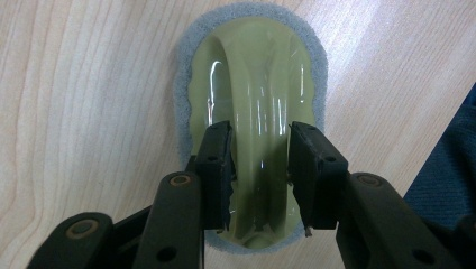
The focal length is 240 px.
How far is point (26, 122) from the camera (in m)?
0.145
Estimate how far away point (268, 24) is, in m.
0.093
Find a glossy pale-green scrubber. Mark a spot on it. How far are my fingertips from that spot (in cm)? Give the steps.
Where the fingertips would meet: at (258, 150), depth ≈ 11.4 cm
Glossy pale-green scrubber: at (252, 86), depth ≈ 9.0 cm
Forward = object depth − fingertip depth = 9.0 − 11.4 = -2.4 cm
Right of the fingertips ≈ -0.4 cm
Down from the fingertips ≈ -2.5 cm
Straight-line distance = √(forward² + right² + down²) = √((-2.4)² + (-0.4)² + (-2.5)²) = 3.5 cm
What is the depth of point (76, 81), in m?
0.141
